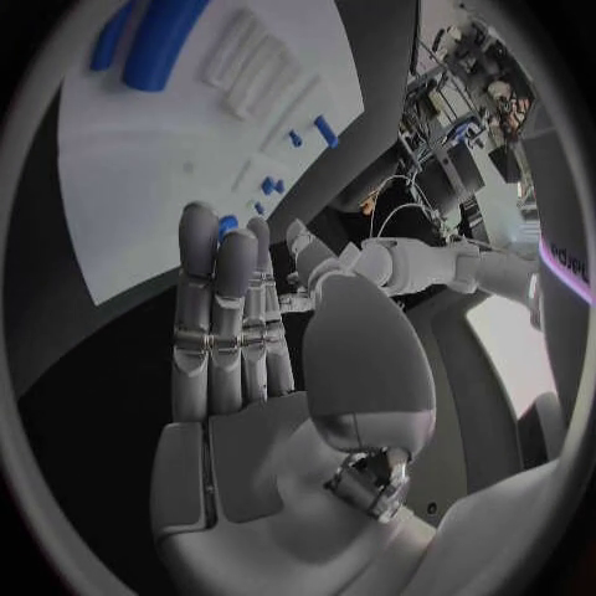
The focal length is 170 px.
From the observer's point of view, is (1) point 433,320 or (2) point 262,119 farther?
(1) point 433,320

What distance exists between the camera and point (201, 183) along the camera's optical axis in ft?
0.565

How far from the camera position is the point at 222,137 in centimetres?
13.8

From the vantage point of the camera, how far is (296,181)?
1.154ft

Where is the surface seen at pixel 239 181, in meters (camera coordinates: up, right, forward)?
(0.137, -0.080, 0.218)

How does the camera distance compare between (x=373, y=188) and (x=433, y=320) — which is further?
(x=433, y=320)

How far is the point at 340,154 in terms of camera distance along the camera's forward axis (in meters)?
0.354

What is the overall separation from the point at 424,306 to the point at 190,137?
3412 millimetres

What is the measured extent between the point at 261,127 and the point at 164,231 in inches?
6.64

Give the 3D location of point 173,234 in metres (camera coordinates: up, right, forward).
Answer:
(0.076, -0.178, 0.205)

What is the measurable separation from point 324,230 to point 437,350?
6.776 ft

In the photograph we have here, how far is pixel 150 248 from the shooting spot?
0.186 m

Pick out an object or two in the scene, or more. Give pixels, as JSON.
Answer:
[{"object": "cylinders", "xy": [155, 42]}]

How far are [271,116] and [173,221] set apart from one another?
0.548 ft

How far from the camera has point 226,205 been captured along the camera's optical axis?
0.822 ft

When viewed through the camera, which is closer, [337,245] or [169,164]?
[169,164]

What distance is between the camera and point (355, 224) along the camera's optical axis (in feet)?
9.151

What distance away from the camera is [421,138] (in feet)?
3.740
